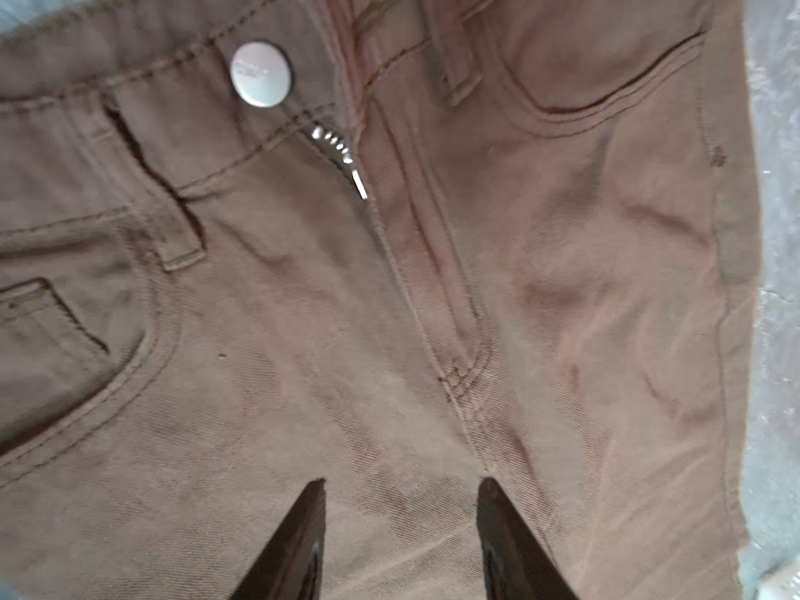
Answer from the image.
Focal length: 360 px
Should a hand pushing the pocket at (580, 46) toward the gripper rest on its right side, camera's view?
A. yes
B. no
A

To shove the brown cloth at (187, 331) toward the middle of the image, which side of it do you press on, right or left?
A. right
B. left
B

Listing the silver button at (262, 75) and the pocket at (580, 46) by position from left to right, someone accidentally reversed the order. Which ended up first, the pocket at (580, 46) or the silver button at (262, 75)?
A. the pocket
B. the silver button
A

